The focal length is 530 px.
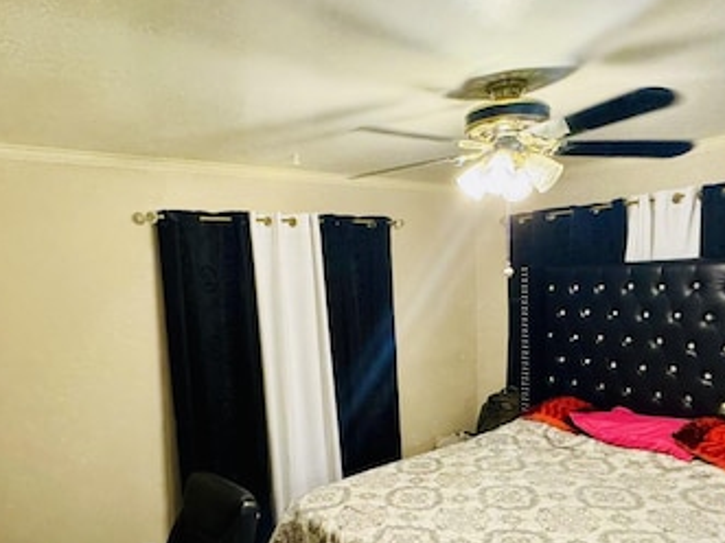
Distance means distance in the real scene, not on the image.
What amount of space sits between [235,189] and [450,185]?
1.57 meters

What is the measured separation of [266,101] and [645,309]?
2.32m

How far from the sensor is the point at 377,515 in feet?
6.65

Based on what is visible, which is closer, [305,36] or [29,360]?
[305,36]

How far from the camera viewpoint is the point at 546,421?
305 centimetres

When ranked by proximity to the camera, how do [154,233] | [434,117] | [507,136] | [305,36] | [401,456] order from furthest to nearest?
1. [401,456]
2. [154,233]
3. [434,117]
4. [507,136]
5. [305,36]

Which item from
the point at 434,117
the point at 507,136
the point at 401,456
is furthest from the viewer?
the point at 401,456

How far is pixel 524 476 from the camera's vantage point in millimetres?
2380

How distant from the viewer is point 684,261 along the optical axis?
2.93 meters

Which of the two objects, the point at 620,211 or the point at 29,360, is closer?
the point at 29,360

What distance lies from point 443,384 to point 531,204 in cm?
140

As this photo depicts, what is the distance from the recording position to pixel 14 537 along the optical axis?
2260 millimetres

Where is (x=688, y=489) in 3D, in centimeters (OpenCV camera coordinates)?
(137, 92, 212)

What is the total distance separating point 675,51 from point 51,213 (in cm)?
251

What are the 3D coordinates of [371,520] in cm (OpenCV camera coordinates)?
(3, 100, 199)

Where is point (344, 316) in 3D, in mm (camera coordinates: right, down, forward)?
(-111, 311, 3330)

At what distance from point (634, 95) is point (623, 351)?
1989 mm

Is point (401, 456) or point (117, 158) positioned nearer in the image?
point (117, 158)

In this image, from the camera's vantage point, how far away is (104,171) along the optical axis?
8.70 ft

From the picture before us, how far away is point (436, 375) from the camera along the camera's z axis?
3866 millimetres

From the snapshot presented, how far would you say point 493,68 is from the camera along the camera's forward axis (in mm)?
1850

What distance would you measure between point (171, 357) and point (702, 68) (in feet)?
8.33

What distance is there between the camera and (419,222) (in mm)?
3833
